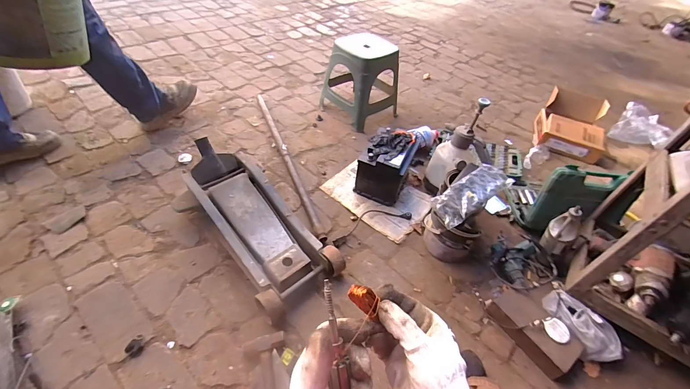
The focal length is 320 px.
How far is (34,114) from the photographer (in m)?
1.304

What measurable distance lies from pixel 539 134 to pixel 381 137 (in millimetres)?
863

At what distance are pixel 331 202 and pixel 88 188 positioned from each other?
0.840m

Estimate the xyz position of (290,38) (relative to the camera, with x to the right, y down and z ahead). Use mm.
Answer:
(-337, -969, 1978)

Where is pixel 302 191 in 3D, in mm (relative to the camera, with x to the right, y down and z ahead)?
(-154, -12, 1155)

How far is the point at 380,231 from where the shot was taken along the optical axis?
1095 millimetres

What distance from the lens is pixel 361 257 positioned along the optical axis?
103.0 cm

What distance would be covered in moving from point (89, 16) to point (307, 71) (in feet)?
3.201

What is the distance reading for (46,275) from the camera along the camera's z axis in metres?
0.876

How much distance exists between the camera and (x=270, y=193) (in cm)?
101.1

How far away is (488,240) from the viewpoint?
1.148 meters

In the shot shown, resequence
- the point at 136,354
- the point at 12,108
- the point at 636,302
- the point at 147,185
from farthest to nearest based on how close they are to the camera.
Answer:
the point at 12,108
the point at 147,185
the point at 636,302
the point at 136,354

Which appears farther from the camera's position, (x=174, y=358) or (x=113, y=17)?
(x=113, y=17)

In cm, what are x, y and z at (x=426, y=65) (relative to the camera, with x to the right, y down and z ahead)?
(48.7, -76.7, 189.5)

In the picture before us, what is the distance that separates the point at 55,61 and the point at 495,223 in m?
1.360

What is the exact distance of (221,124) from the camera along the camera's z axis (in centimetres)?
140.0

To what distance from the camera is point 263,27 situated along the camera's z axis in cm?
206.5

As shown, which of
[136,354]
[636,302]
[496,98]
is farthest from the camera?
[496,98]

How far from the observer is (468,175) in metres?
1.007

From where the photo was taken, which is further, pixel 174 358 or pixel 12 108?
pixel 12 108

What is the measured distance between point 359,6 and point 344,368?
2.665 meters

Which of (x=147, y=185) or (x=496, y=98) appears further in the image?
(x=496, y=98)

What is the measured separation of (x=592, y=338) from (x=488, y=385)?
0.421 meters
